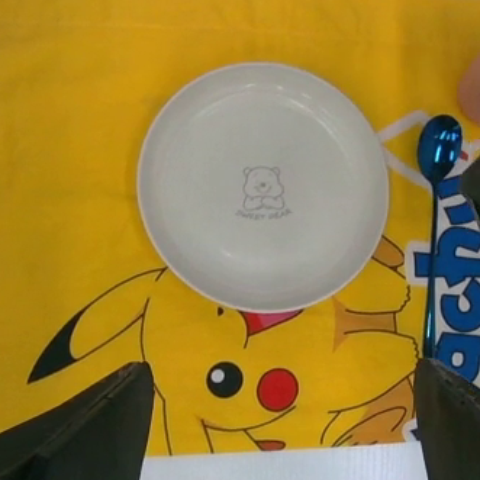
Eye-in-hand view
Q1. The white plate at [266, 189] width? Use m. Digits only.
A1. 0.198

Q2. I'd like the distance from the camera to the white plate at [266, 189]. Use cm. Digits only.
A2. 46.5

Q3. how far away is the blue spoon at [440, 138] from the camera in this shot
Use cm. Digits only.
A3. 47.0

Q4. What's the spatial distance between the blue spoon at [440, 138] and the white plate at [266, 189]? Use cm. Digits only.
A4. 15.1

